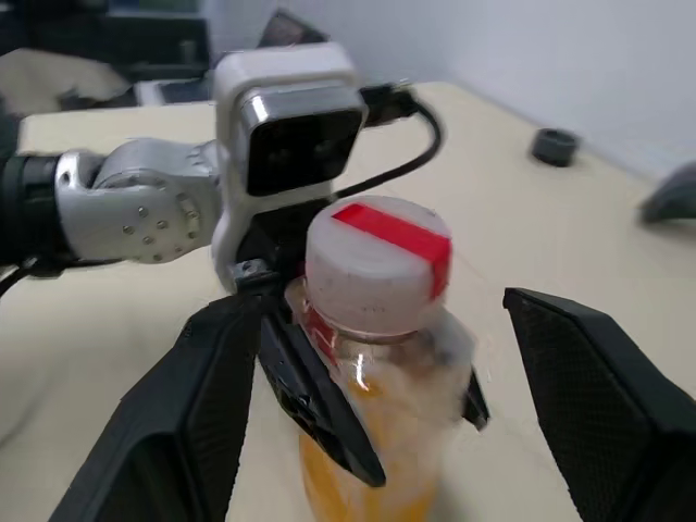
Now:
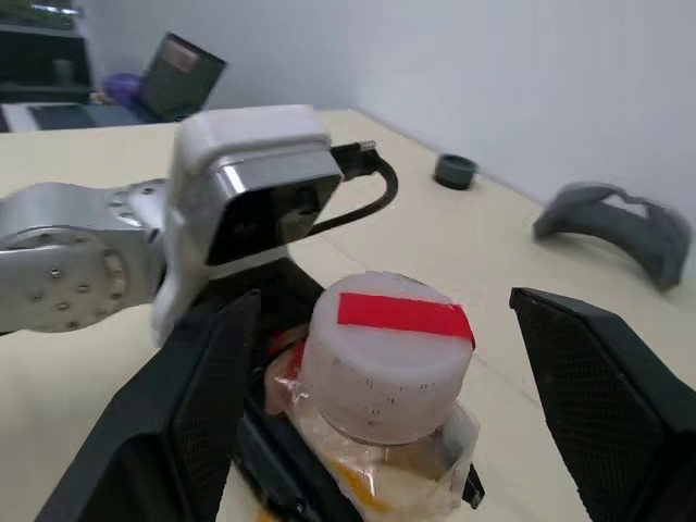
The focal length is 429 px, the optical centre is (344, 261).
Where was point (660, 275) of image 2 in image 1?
out of view
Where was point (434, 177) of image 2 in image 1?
[531, 152]
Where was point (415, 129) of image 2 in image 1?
[517, 102]
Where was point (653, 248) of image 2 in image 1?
out of view
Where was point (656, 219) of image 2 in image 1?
out of view
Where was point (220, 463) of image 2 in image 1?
on the gripper
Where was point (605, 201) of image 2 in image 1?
out of view
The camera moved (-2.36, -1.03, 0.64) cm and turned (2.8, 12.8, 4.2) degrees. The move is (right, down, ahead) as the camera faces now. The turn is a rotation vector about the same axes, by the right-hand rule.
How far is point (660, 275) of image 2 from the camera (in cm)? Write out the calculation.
Same point in image 1: out of view, so can't triangulate
Estimated depth ≈ 49.7 cm
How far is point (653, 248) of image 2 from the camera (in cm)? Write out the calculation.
Same point in image 1: out of view, so can't triangulate
Estimated depth ≈ 50.2 cm
